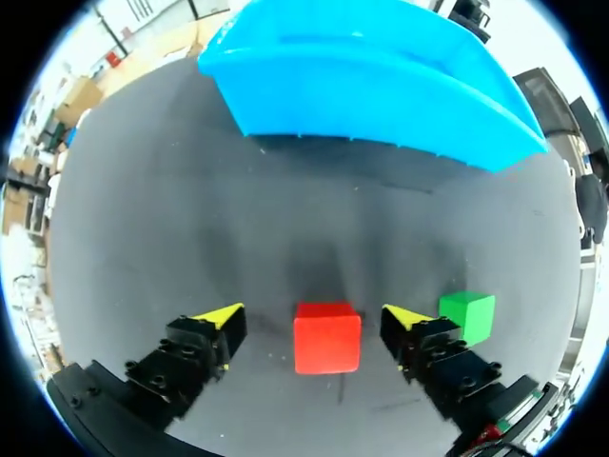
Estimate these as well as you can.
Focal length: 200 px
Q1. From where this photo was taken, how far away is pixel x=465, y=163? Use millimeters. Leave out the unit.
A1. 125

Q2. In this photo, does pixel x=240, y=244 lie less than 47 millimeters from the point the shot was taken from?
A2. No.

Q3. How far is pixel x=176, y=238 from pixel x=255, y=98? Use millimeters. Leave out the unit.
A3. 99

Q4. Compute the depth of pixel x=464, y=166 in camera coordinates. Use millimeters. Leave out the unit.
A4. 126

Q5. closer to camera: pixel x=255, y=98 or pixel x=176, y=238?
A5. pixel x=255, y=98

